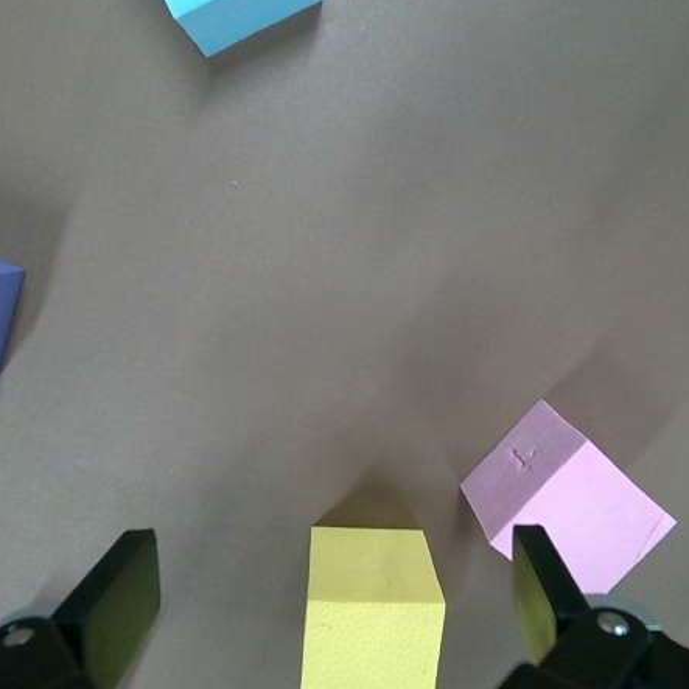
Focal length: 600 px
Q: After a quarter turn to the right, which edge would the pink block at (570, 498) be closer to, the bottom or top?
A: Bottom.
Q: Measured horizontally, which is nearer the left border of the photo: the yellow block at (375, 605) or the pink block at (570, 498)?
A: The yellow block.
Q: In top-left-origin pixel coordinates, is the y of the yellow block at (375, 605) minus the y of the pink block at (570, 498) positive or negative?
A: Positive.
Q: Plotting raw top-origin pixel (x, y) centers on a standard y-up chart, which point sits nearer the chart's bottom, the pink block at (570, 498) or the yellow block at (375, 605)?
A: The pink block.
